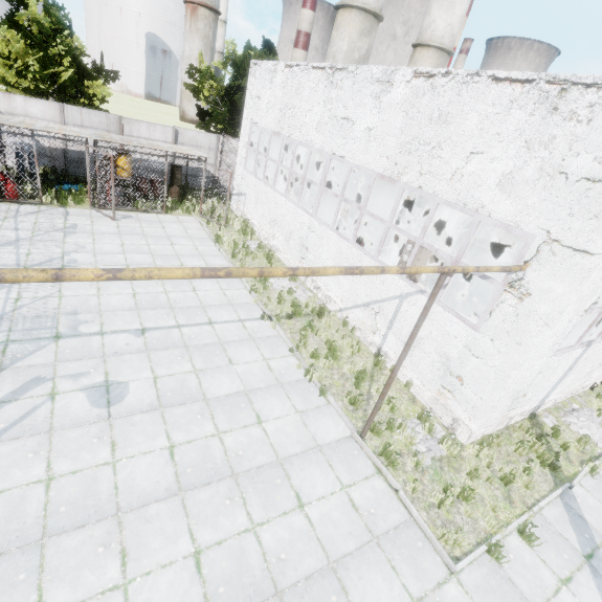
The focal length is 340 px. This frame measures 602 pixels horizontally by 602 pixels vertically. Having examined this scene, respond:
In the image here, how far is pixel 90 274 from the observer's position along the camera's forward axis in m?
3.05

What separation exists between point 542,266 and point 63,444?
10028 mm

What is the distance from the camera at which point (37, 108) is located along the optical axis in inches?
680

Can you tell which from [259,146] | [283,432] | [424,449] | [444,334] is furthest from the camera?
[259,146]

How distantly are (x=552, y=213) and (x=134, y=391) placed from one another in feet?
31.5

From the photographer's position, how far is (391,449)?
7969mm

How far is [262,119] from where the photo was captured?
17.1 meters

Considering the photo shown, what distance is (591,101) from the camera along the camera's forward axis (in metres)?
6.26

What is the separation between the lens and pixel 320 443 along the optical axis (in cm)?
760

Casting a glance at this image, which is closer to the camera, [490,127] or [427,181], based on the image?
[490,127]

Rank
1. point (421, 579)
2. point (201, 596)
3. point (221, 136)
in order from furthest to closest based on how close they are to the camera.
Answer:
1. point (221, 136)
2. point (421, 579)
3. point (201, 596)

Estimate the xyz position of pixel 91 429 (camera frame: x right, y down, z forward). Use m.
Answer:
(-4.16, 2.56, 6.50)

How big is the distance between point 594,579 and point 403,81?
40.3 ft

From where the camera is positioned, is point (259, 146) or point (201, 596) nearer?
point (201, 596)

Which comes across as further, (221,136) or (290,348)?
(221,136)

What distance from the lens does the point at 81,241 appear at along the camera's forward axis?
42.6 feet

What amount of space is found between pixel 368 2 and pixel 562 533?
25.5m

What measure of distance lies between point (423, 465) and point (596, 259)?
5455 millimetres

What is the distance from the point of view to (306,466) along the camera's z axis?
7.02 metres

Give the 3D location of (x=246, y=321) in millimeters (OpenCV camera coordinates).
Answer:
(-1815, 701, 11021)

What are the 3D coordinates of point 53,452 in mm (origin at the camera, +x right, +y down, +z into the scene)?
(-4506, 2769, 5941)

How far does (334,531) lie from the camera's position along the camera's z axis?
604cm

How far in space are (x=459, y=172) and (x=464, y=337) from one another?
4107 millimetres
